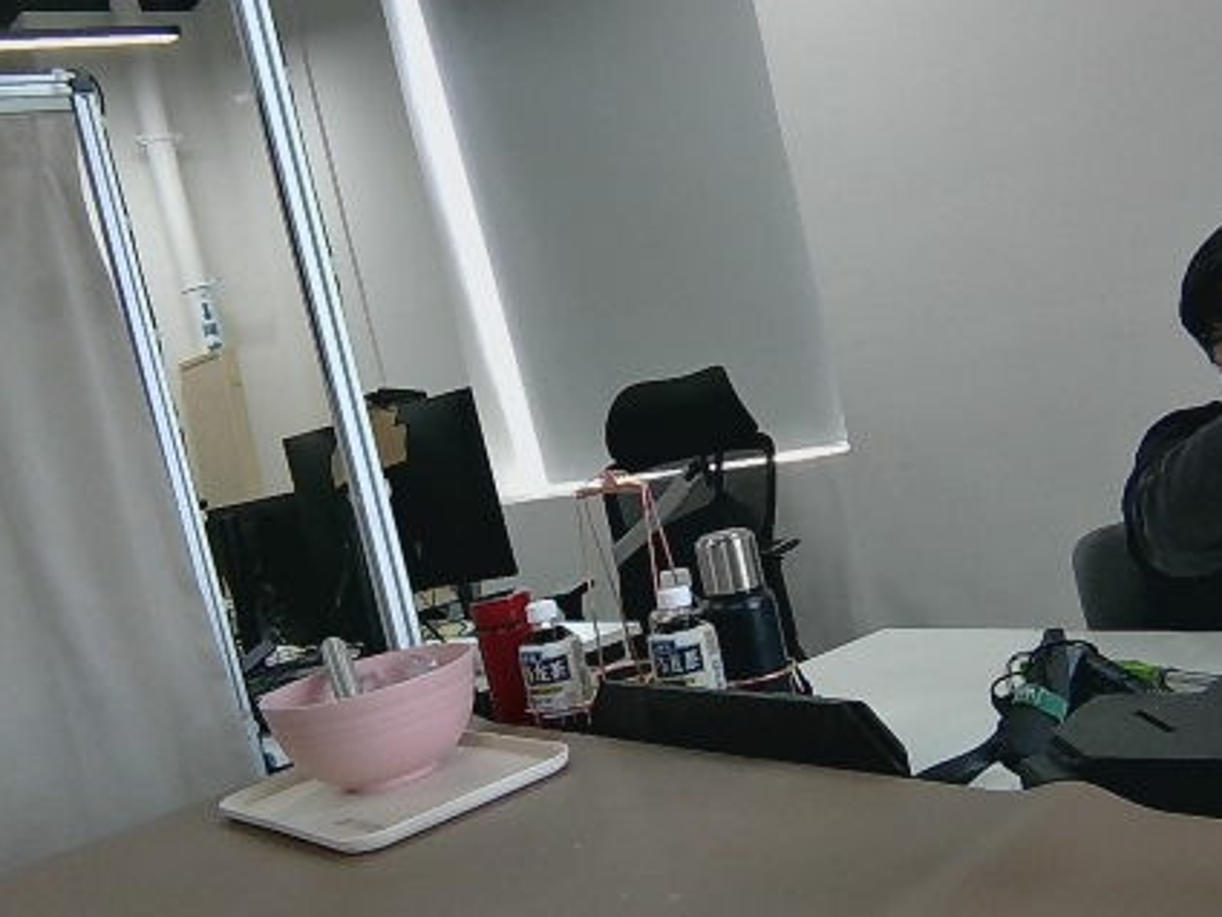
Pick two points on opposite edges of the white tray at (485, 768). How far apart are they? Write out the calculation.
Actual span ≈ 26.7 cm
Opposite edges: (259, 825), (566, 760)
Span in the image = √((566 − 259)² + (825 − 760)²) = 314 px
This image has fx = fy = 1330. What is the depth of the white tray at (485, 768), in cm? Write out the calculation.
Depth = focal length × actual span / span in the image = 1330 × 26.7 / 314 = 113.1 cm
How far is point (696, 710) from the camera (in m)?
1.095
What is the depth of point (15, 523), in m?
1.743
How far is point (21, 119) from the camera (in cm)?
180.4
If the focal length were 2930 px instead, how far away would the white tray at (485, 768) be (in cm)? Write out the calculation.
Depth = focal length × actual span / span in the image = 2930 × 26.7 / 314 = 249.1 cm
